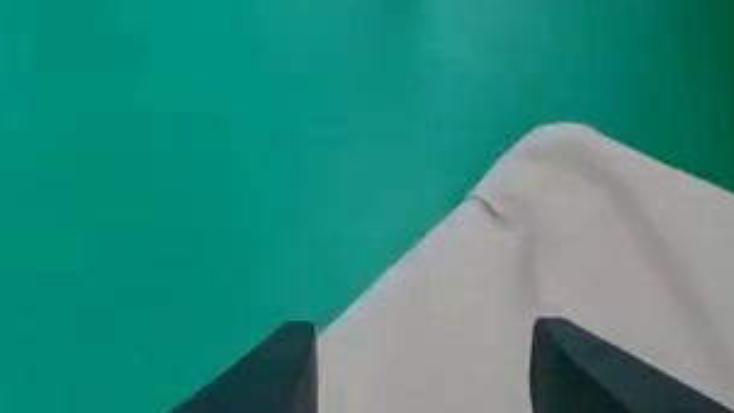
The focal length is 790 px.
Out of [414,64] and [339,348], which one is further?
[414,64]

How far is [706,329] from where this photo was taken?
0.27 m

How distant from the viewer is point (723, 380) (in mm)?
260

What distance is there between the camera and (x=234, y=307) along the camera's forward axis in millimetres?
317

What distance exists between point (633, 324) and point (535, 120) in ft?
0.42

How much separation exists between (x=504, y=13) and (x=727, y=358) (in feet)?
0.72

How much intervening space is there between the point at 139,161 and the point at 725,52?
29.6 centimetres

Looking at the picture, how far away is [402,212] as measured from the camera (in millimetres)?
344

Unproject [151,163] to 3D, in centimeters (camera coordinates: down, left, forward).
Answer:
(-1.9, 9.7, 35.3)

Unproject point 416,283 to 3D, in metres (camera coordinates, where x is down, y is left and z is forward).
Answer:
(0.029, -0.019, 0.297)

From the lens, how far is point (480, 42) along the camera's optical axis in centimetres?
40.2

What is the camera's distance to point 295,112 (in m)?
0.37

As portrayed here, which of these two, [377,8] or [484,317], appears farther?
[377,8]

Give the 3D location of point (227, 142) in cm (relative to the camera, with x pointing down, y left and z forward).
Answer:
(-2.9, 6.4, 36.1)

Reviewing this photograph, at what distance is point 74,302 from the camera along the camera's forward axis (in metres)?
0.32

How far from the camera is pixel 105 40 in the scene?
1.286 feet

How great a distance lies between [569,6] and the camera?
0.42 m

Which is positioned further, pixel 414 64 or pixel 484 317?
pixel 414 64

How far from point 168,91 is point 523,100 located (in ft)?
0.56

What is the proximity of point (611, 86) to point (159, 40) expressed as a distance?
8.81 inches

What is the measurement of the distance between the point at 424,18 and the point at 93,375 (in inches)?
9.30
